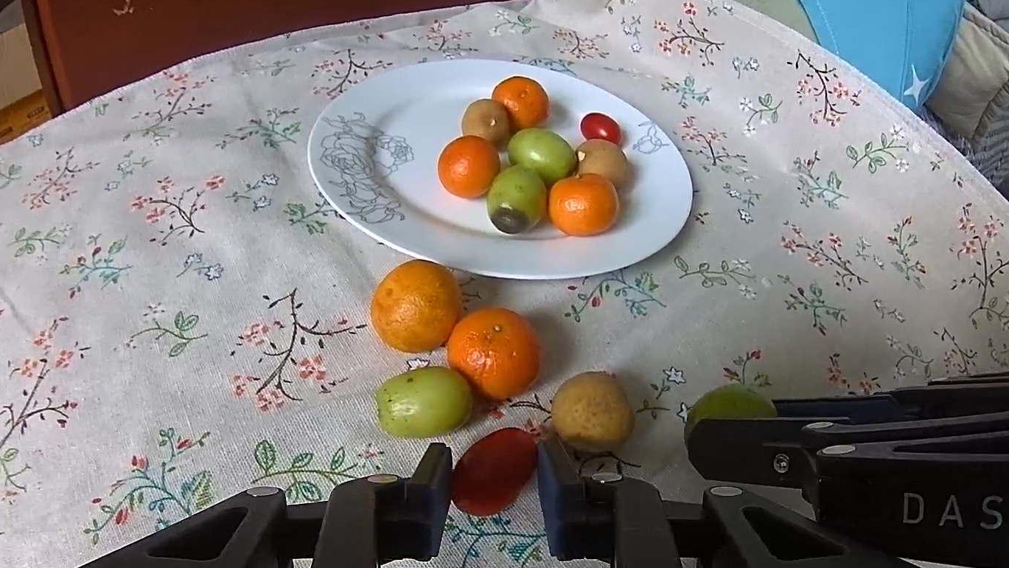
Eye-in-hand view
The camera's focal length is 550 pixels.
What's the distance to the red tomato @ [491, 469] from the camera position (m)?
0.157 meters.

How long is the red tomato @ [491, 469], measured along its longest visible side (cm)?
3.1 centimeters.

